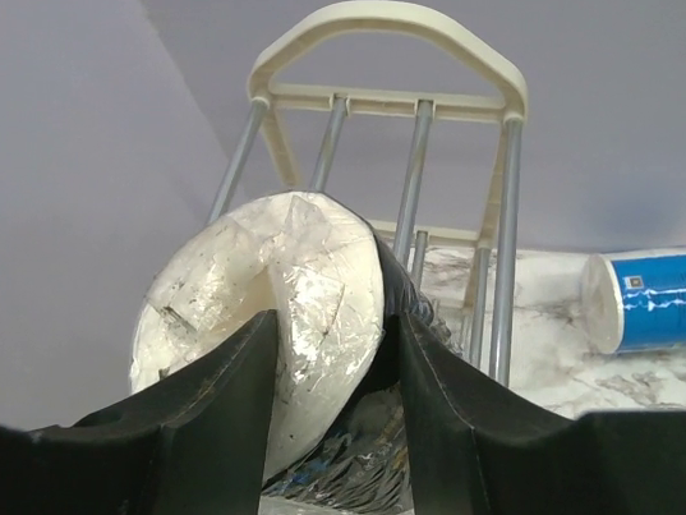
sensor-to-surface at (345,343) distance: 141 mm
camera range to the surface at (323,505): 161 mm
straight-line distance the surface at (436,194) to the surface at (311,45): 326 mm
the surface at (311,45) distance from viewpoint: 303 mm
